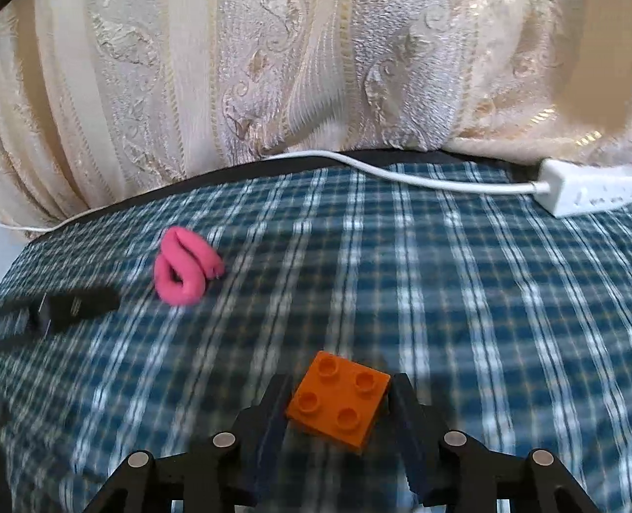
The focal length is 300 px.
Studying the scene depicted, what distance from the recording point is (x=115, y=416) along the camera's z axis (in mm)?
132

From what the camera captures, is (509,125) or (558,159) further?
(509,125)

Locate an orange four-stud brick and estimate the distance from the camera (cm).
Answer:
[338, 407], 9.6 cm

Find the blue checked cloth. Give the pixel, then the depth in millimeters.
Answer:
(512,327), 133 millimeters

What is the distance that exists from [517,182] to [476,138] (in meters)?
0.059

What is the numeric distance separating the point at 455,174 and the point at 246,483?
29.0 cm

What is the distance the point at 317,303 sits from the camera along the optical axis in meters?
0.171

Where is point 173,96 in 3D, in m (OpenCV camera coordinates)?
(-0.169, -0.194, 0.293)

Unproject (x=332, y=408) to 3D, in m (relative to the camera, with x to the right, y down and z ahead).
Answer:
(0.005, 0.053, 0.096)

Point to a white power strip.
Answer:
(595,192)

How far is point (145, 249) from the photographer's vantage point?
10.39 inches

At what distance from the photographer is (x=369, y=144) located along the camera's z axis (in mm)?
305

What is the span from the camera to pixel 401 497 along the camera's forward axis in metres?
0.085

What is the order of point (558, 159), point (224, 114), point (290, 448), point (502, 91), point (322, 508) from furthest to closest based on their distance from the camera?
1. point (224, 114)
2. point (502, 91)
3. point (558, 159)
4. point (290, 448)
5. point (322, 508)

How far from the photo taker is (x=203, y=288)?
19.0cm

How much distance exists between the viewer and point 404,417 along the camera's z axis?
0.078 m

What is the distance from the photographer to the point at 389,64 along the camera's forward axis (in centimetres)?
20.5

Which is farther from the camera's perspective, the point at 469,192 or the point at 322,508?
the point at 469,192

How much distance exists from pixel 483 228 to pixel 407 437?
0.174 metres

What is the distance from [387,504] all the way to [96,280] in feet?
1.033

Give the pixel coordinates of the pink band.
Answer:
(184, 273)
